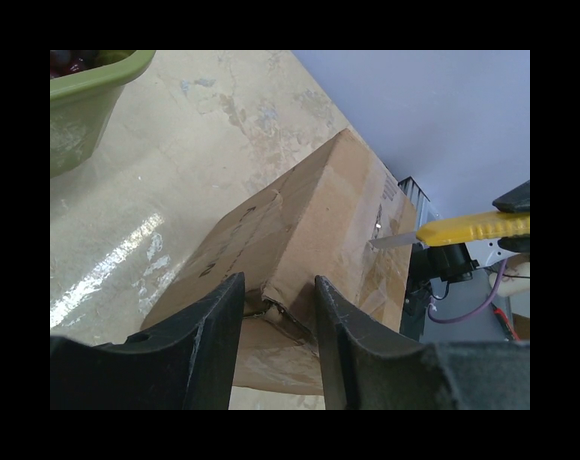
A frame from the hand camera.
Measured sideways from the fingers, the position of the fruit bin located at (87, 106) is 130 mm to the left.
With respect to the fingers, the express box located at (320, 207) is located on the right.
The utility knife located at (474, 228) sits 100 mm from the gripper's fingertips.
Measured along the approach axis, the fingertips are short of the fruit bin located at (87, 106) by 113 mm.
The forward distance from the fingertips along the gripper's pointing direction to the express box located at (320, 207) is 46 mm.
